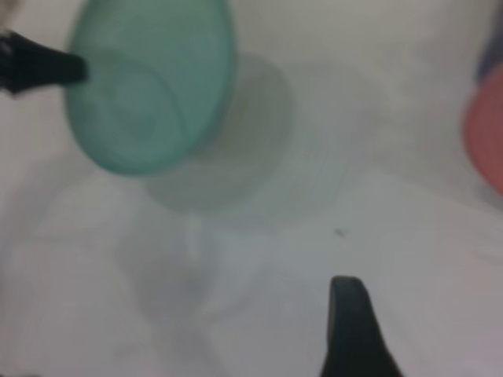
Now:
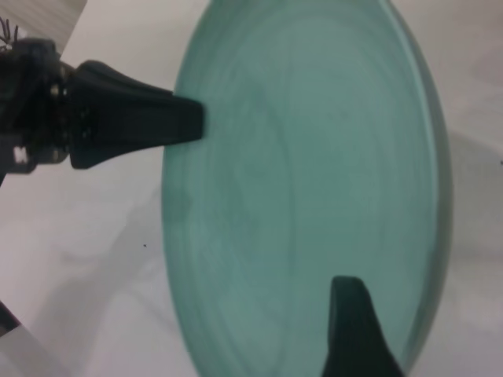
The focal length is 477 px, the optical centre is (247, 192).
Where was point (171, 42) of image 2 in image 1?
hidden
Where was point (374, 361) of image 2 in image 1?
on the gripper
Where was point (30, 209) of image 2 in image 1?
out of view
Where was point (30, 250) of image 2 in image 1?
out of view
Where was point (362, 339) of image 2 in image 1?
on the gripper
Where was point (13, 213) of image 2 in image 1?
out of view
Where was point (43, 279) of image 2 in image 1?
out of view
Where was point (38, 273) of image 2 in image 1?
out of view
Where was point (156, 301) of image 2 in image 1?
[94, 298]
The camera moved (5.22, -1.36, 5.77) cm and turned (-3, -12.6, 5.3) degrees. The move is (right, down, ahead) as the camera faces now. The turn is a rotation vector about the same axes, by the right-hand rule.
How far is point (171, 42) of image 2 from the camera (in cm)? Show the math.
Same point in image 1: hidden, so can't triangulate
Depth ≈ 59.9 cm
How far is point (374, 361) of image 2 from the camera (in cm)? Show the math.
Same point in image 1: it moves with the camera, so can't triangulate
Depth ≈ 8.7 cm
